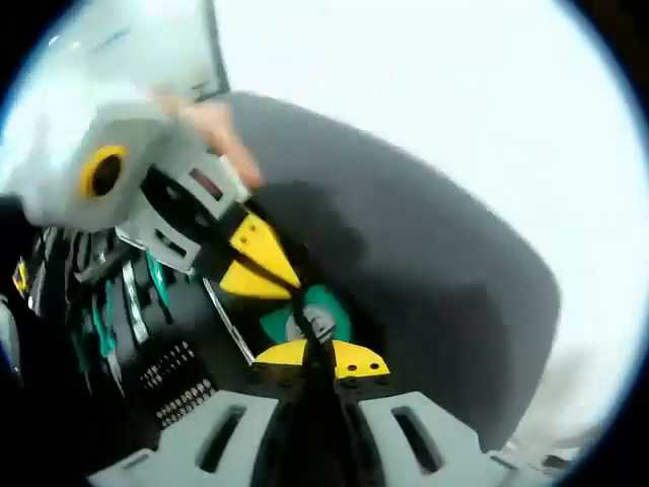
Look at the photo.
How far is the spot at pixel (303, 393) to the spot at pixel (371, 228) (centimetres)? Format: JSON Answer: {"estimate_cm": 17.3}
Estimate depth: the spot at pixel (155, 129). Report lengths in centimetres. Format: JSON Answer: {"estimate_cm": 7.2}
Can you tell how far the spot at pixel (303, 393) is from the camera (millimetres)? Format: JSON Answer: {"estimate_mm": 63}
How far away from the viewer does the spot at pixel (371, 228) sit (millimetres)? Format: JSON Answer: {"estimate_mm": 211}
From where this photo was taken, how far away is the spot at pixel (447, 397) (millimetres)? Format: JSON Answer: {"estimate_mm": 118}
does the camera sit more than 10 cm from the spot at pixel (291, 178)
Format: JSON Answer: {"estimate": true}
